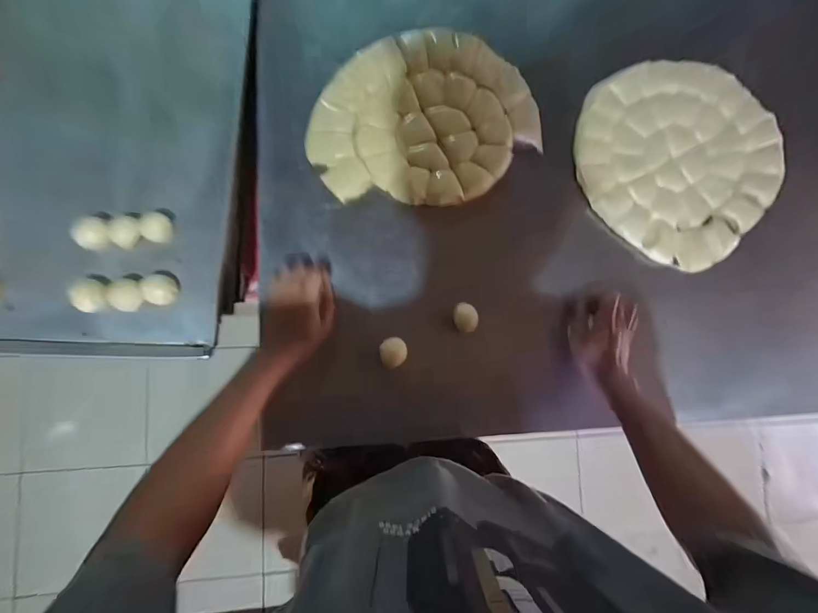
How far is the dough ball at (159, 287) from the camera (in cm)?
45.0
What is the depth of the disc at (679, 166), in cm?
57.8
